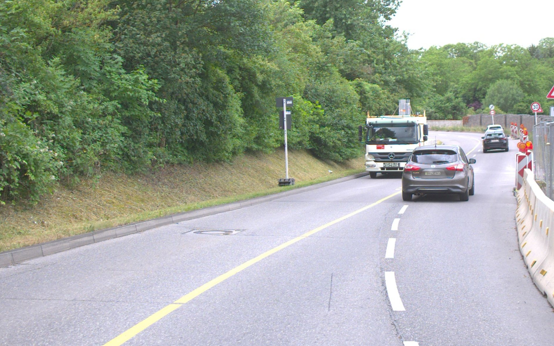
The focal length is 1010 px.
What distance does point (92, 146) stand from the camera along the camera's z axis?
22209 millimetres

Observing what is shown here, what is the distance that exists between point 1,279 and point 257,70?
22.7m

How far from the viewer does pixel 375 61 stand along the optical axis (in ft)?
198

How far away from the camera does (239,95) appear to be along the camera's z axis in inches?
1195

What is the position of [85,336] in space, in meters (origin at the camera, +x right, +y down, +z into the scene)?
(-1.55, 1.31, 8.16)

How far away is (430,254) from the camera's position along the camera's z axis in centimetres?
1442

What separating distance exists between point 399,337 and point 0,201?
11325mm

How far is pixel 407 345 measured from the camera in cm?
804

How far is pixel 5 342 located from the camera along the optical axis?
25.7 ft

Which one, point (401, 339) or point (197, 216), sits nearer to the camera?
point (401, 339)

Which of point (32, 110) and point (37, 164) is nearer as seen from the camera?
point (37, 164)

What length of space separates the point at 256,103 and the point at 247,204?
12271 millimetres

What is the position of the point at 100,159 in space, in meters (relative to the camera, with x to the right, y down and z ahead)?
(-3.78, -0.29, 21.57)

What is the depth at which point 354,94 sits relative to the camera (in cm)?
4979

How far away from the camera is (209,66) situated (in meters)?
25.8

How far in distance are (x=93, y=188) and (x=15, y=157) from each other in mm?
4305

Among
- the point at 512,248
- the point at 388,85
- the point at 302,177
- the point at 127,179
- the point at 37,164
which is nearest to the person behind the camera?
the point at 512,248

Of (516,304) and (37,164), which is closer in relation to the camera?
(516,304)

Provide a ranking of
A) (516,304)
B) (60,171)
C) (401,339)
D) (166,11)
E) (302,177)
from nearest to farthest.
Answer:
1. (401,339)
2. (516,304)
3. (60,171)
4. (166,11)
5. (302,177)

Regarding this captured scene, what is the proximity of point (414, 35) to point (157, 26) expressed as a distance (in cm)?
4202

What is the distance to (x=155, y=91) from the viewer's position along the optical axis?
2451cm

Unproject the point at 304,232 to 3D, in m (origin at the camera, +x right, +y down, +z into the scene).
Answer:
(0.49, 1.05, 17.81)

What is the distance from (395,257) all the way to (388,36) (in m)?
51.0
